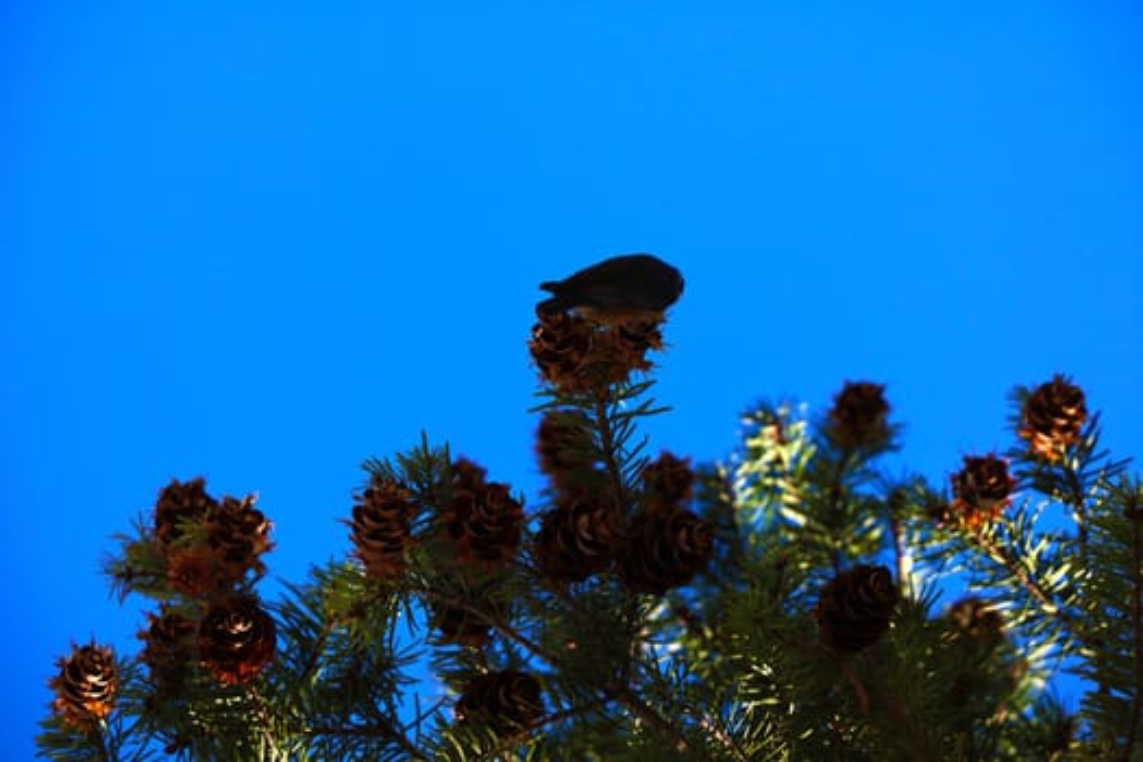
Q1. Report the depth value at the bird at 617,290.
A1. Depth: 101.8 cm.

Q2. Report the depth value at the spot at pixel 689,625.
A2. Depth: 138.5 cm.

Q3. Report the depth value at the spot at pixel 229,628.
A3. Depth: 99.4 cm.

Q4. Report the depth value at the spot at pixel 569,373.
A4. Depth: 108.8 cm.

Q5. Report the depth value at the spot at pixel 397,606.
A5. Depth: 106.2 cm.

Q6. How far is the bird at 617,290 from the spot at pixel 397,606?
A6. Roughly 25.9 cm.

